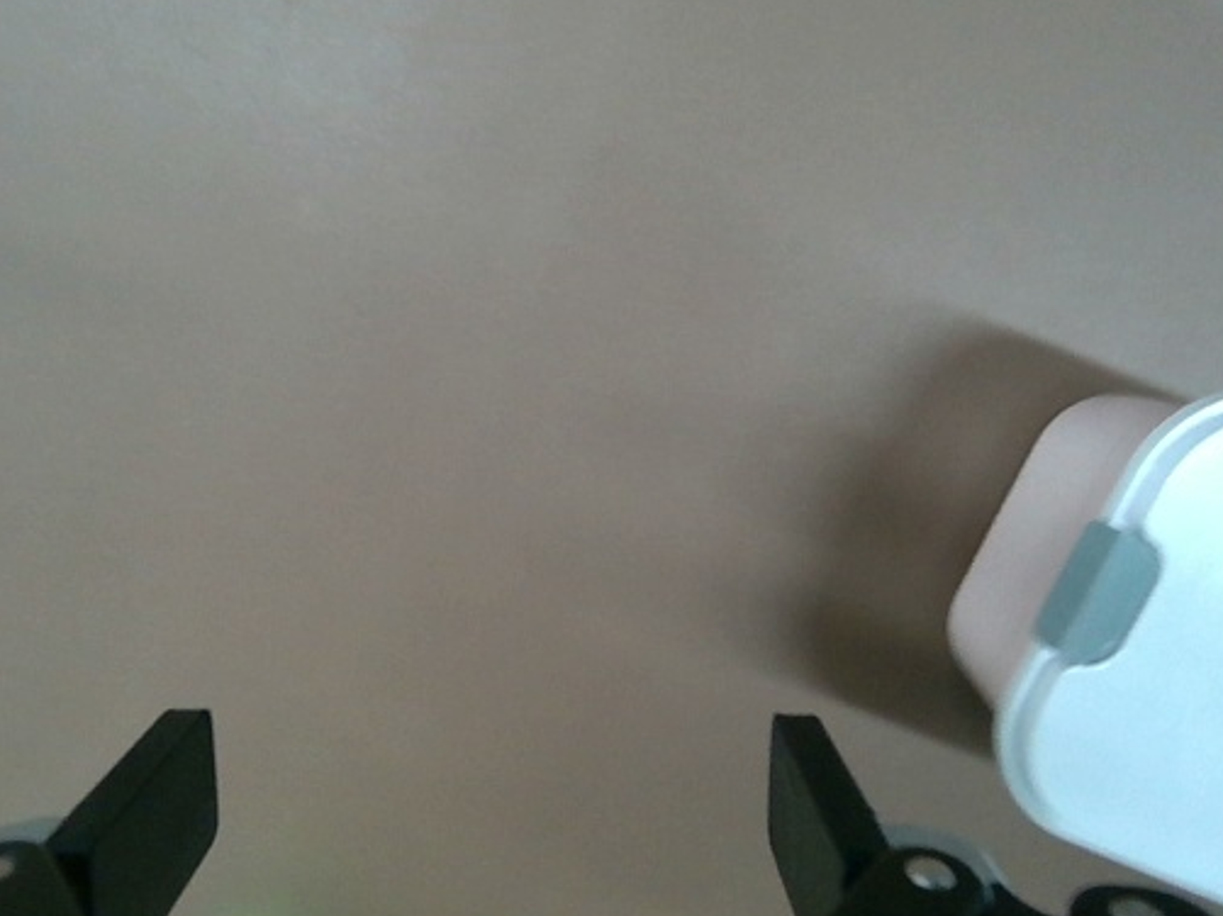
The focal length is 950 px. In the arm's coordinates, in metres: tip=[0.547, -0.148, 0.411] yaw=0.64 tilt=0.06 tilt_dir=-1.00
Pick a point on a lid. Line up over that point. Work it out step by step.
Lid: at (1163, 702)
Spot straight below the gripper: (537, 406)
Offset right in the picture ≈ 0.298 m
Offset up in the picture ≈ -0.124 m
Picture right, in the arm's axes = (cos(yaw), sin(yaw)) = (cos(0.64), sin(0.64)) = (0.802, 0.597)
Picture up, in the arm's axes = (-sin(yaw), cos(yaw)) = (-0.597, 0.802)
Move = offset right × picture right + offset up × picture up = 0.298 × (0.802, 0.597) + (-0.124) × (-0.597, 0.802) = (0.313, 0.078) m
Target = tip + move = (0.547, -0.148) + (0.313, 0.078) = (0.860, -0.070) m
Length of the move = √(0.313² + 0.078²) = 0.323 m
Lined up already (within 0.02 m)? 0.323 ≥ 0.02, so no
